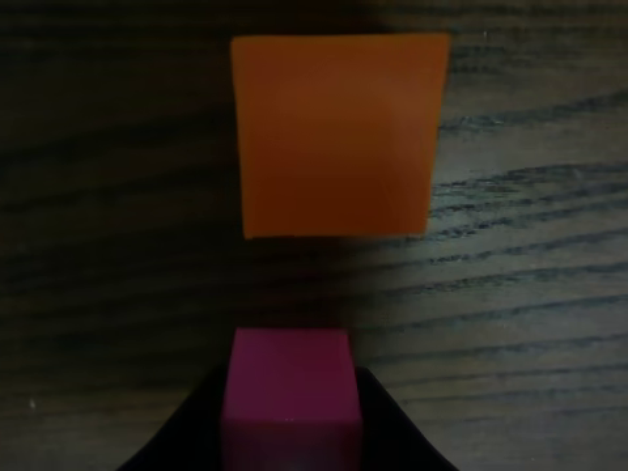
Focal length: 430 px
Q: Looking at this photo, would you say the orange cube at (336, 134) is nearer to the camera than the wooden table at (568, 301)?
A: Yes
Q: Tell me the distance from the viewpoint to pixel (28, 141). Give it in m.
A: 0.076 m
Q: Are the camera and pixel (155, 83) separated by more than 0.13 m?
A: No
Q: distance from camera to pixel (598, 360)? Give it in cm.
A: 10.5 cm
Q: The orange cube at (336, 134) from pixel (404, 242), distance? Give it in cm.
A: 4.1 cm
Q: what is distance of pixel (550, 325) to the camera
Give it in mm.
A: 100 mm
